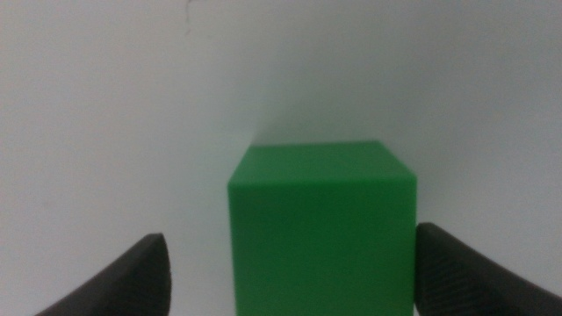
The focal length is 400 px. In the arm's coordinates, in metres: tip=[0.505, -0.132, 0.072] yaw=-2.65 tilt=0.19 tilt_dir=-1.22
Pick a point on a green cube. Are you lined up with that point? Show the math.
Green cube: at (322, 196)
Spot straight below the gripper: (294, 261)
Error right in the picture ≈ 0.008 m
Error up in the picture ≈ 0.022 m
Picture right, in the arm's axes = (cos(yaw), sin(yaw)) = (cos(-2.65), sin(-2.65)) = (-0.882, -0.472)
Picture up, in the arm's axes = (-sin(yaw), cos(yaw)) = (0.472, -0.882)
Move = error right × picture right + error up × picture up = 0.008 × (-0.882, -0.472) + 0.022 × (0.472, -0.882) = (0.003, -0.023) m
Target = tip + move = (0.505, -0.132) + (0.003, -0.023) = (0.508, -0.155) m
Distance to move = √(0.003² + (-0.023)²) = 0.023 m
Lined up (within 0.02 m)? 0.023 ≥ 0.02, so no
